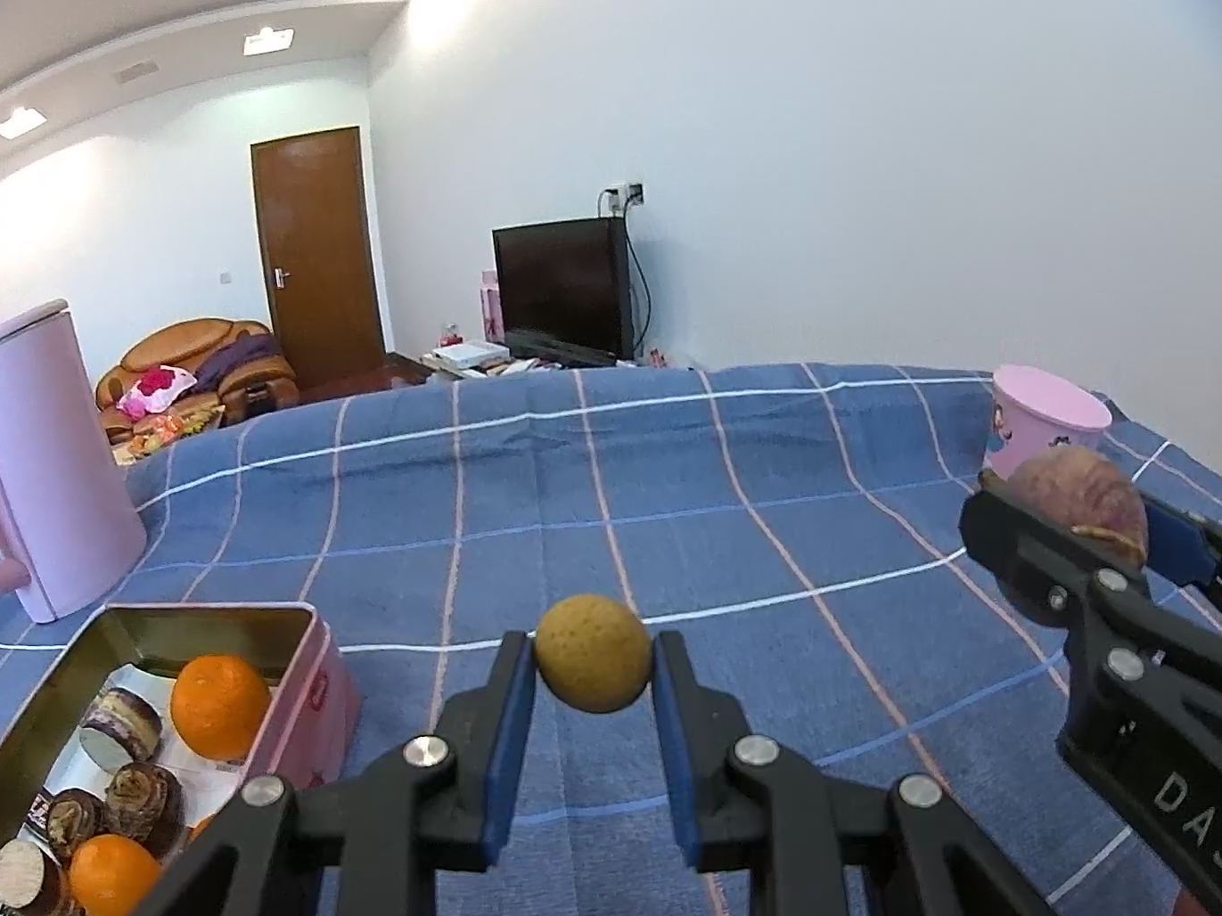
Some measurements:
Which of these is closer to the viewer: the small round tan fruit located at [594, 647] or the pink tin located at [1040, 410]?
A: the pink tin
B: the small round tan fruit
=> B
The pink tin located at [1040, 410] and the small round tan fruit located at [594, 647]: distance?
A: 13.4 inches
B: 9.5 inches
=> A
How wide do my fingers need to spread to hold the small round tan fruit located at [594, 647]?
A: 0.3 inches
B: 0.5 inches
C: 1.0 inches
=> C
